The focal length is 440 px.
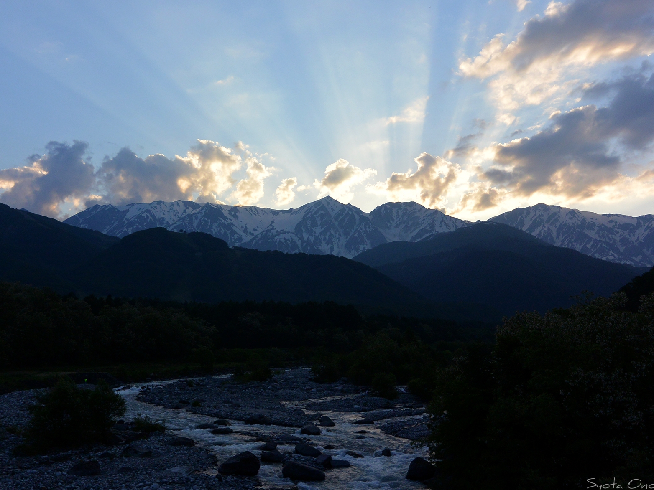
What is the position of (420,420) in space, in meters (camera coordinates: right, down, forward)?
(9.19, 17.30, 43.44)

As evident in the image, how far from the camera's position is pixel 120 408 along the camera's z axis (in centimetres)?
3191

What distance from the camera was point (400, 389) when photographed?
65.9 m

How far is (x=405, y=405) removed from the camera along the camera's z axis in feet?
174

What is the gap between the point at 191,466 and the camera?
88.6 feet

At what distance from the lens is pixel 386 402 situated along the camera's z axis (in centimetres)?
5459

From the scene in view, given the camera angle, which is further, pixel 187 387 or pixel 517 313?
pixel 187 387

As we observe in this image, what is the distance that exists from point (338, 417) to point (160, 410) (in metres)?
19.2

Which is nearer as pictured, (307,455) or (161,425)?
(307,455)

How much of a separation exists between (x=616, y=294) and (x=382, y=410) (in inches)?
1332

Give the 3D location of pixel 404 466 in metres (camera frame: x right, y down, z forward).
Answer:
(5.11, 14.65, 29.11)

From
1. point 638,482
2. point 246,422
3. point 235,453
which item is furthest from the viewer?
point 246,422

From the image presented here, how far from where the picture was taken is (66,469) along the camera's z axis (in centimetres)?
2534

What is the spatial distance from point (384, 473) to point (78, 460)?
1884 cm

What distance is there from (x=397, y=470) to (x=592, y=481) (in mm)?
13579

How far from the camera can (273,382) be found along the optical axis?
249ft

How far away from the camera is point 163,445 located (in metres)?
31.3

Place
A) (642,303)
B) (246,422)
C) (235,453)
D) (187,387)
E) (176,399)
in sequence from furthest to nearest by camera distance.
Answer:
1. (187,387)
2. (176,399)
3. (246,422)
4. (235,453)
5. (642,303)

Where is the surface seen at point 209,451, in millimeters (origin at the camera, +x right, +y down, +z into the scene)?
(-8285, 14580, 31169)

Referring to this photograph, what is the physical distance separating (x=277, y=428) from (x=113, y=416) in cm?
1453

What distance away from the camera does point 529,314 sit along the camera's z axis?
26.3 meters

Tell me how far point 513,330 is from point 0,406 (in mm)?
47438

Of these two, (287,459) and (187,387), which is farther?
(187,387)
